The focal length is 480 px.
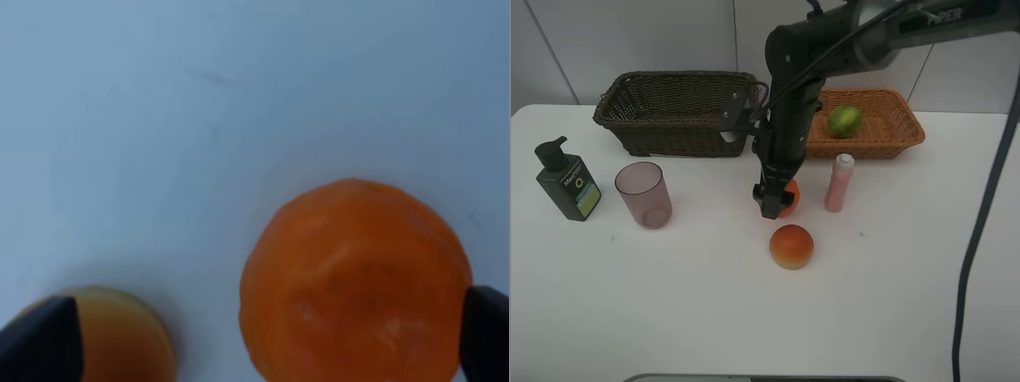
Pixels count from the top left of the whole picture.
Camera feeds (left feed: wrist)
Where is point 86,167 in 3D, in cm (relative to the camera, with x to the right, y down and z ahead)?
(-6.0, -1.0, 17.1)

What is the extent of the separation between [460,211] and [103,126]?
5.26 inches

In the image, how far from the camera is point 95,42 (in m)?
0.16

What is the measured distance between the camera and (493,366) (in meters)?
0.10

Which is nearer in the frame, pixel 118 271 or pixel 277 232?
pixel 277 232

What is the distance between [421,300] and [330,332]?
0.03 meters

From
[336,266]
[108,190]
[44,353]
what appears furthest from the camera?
[108,190]

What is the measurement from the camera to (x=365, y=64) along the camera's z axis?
165mm

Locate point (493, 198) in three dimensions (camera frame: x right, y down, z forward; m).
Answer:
(0.089, 0.002, 0.180)

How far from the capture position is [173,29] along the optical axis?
16.0 centimetres

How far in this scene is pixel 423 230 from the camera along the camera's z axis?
13.9cm

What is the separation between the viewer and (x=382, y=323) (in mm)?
129

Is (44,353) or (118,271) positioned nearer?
(44,353)

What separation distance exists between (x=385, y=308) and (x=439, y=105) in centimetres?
8.0

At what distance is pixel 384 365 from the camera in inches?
5.14

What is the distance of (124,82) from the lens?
164 mm
